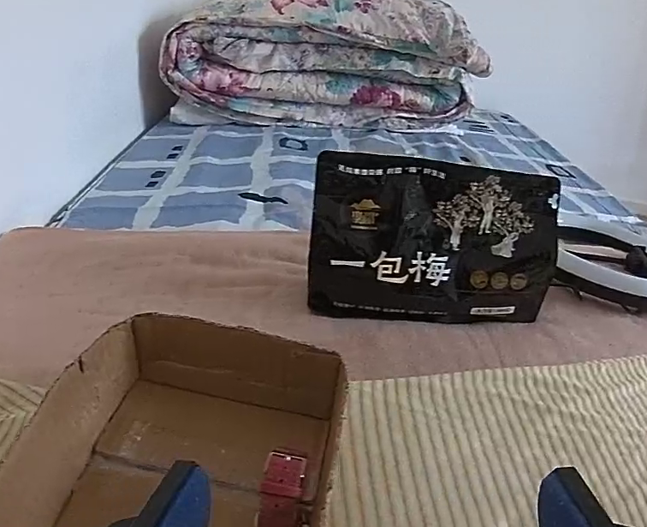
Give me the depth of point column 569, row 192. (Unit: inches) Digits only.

38

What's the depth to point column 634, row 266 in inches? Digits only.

24

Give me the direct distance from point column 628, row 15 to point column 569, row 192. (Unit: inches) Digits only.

41

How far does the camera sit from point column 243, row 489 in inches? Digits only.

12

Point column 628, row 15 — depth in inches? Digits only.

58

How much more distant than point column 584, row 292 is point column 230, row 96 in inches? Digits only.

23

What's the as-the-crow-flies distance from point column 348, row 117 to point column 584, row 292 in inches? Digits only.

30

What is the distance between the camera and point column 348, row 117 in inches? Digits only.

46

